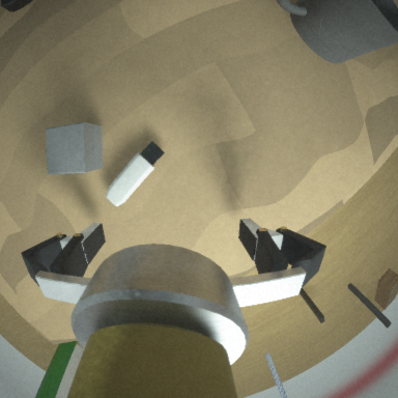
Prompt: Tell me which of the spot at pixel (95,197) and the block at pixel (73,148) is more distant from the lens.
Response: the spot at pixel (95,197)

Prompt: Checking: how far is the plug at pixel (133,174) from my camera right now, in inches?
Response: 4.8in

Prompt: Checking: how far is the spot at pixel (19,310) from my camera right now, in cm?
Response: 16.1cm

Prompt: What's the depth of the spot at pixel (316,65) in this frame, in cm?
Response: 11.9cm

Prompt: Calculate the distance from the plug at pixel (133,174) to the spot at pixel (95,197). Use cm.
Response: 4.2cm

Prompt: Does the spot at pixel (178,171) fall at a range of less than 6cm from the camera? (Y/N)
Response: N

